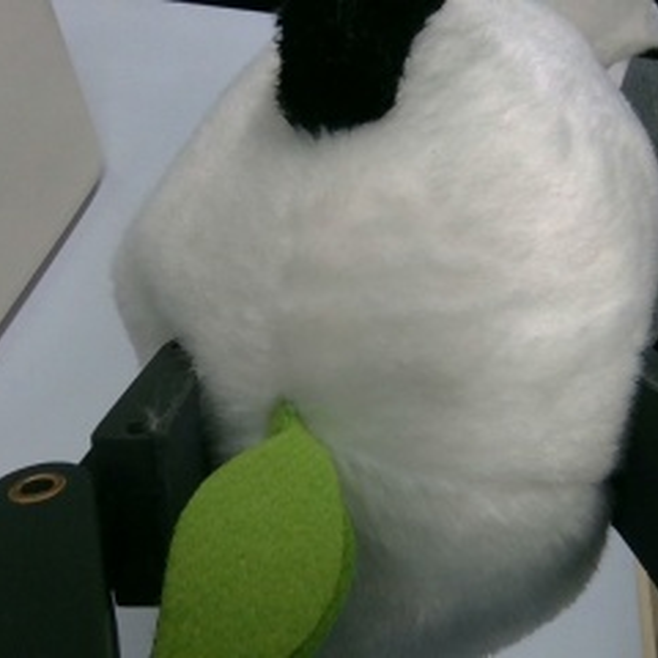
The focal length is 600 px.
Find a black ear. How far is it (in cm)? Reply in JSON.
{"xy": [322, 94], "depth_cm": 7.2}
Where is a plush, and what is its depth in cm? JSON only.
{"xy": [390, 253], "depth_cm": 7.3}
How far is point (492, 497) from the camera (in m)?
0.075
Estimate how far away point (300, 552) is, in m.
0.065
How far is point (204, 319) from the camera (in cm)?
8.6
